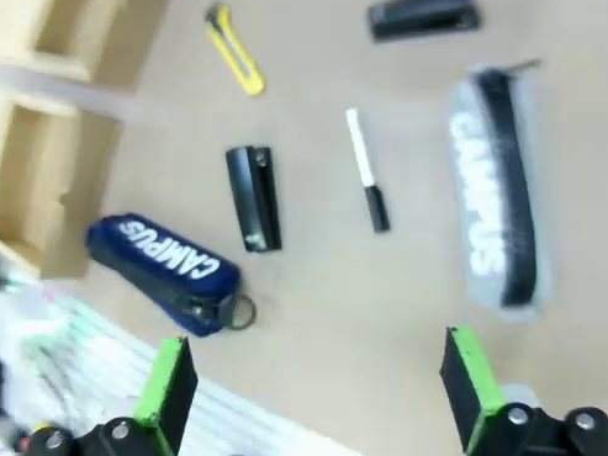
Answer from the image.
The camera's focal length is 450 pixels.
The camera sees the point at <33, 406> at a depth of 35 inches.
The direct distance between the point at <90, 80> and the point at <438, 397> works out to 22 inches.
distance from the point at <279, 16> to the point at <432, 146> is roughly 10 inches
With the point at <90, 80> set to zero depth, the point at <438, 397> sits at -4 inches.
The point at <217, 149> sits 21 inches from the camera.
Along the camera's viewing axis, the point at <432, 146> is 17 inches out.
